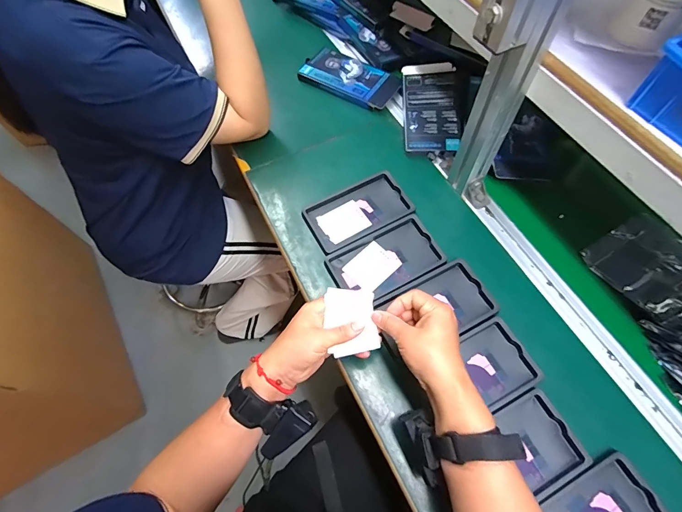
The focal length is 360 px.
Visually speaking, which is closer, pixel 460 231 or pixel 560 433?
pixel 560 433

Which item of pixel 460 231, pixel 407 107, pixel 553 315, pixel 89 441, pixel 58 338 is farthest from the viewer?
pixel 89 441

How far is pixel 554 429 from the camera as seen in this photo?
0.430m

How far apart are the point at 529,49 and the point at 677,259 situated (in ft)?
1.297

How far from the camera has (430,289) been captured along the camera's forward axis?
51.8 cm

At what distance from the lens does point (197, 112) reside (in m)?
0.527

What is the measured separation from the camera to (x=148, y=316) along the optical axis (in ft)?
4.137

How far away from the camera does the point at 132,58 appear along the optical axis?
1.476 ft

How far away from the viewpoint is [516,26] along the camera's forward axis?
340mm

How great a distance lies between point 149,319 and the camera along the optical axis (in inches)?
49.62

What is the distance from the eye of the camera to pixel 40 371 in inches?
31.95

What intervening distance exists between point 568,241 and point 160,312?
1.222 meters

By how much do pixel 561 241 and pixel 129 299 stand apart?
1326 millimetres

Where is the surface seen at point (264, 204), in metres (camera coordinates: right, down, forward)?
(-0.124, -0.084, 0.580)

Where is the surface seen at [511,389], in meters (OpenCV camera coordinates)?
(0.212, 0.167, 0.446)

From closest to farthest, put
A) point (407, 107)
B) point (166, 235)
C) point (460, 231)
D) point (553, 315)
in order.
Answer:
1. point (553, 315)
2. point (460, 231)
3. point (407, 107)
4. point (166, 235)

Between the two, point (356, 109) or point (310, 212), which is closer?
point (310, 212)

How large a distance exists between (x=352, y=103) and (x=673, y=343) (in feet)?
1.982

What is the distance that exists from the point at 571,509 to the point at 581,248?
1.123 feet

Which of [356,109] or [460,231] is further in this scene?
[356,109]

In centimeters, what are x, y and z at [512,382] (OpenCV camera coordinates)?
(21.6, 16.0, 45.1)

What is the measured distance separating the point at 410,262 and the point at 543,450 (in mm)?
281

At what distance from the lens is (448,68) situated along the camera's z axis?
0.651 metres
